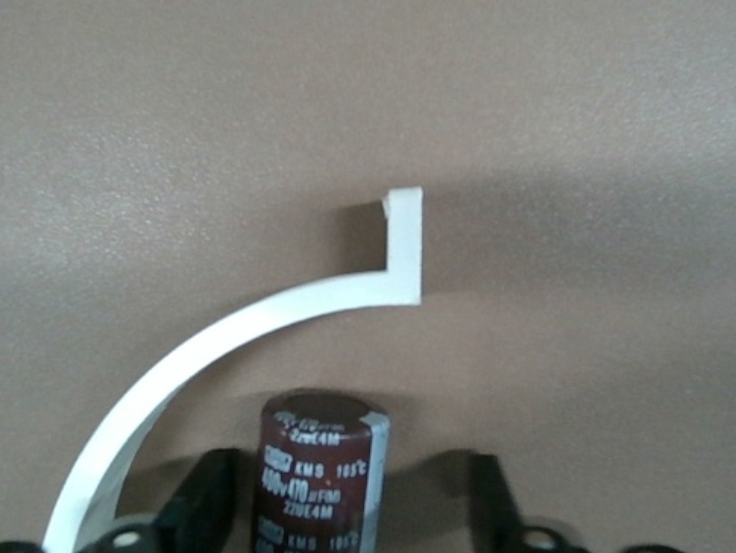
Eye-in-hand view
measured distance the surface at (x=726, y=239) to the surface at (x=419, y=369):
3.5 in.
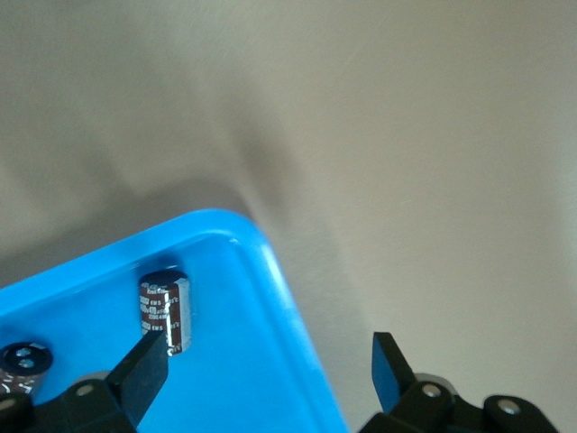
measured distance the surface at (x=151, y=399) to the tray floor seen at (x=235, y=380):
5.1 in.
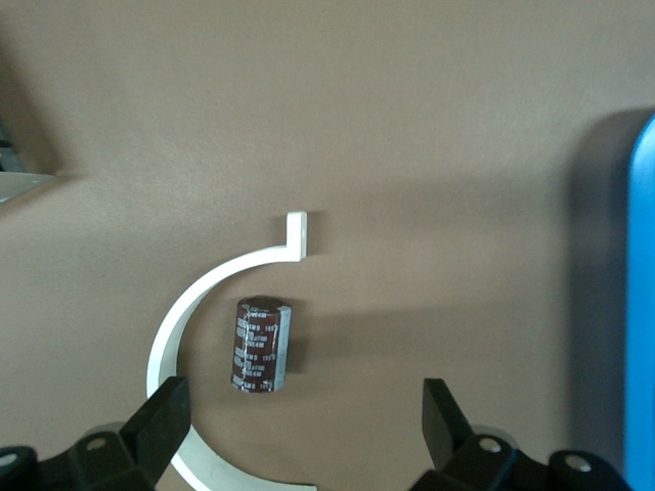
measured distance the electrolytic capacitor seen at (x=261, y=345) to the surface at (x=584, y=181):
7.8 in.
